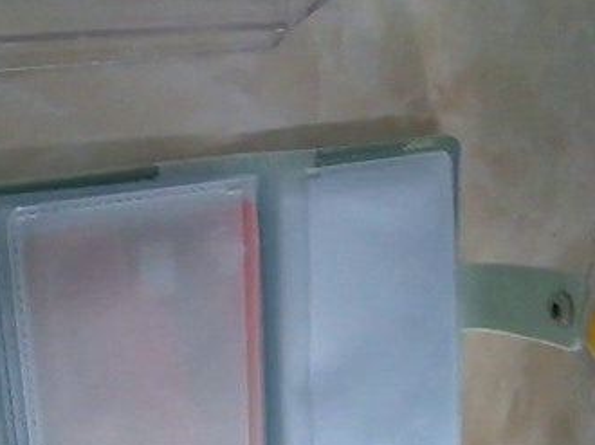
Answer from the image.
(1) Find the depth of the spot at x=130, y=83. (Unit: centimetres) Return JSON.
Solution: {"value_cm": 14.4}
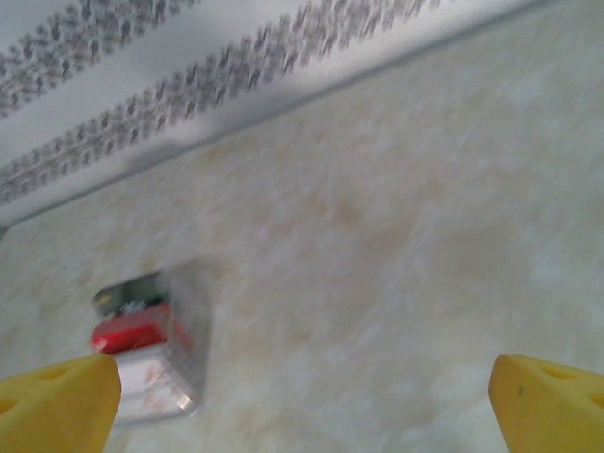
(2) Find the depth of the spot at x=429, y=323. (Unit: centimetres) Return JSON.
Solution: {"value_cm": 29.3}
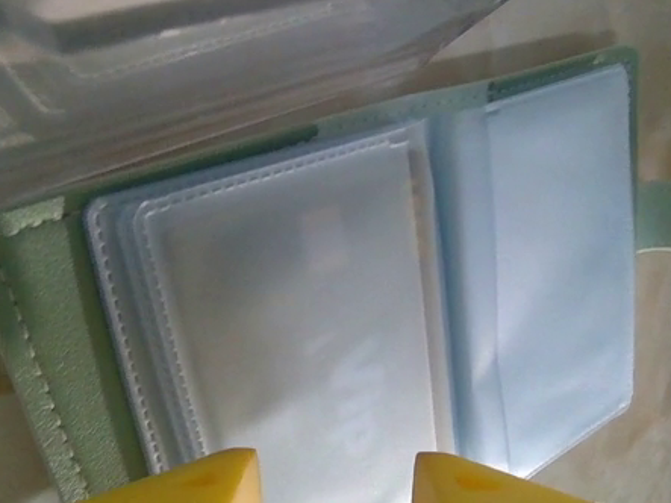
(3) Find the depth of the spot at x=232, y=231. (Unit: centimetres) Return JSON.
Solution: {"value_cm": 9.3}
